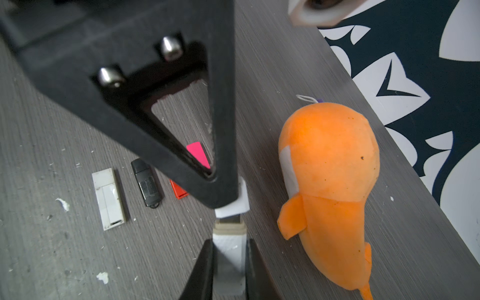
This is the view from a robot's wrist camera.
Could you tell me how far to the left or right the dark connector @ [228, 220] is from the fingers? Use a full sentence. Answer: To line the gripper up with the dark connector @ [228, 220], it needs to move 2 millimeters to the left.
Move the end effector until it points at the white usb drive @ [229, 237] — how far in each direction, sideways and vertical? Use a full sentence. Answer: You point straight at the white usb drive @ [229, 237] after moving 1 millimeter to the left and 12 millimeters up.
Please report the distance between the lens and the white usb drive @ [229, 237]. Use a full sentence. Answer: The image puts the white usb drive @ [229, 237] at a depth of 87 millimeters.
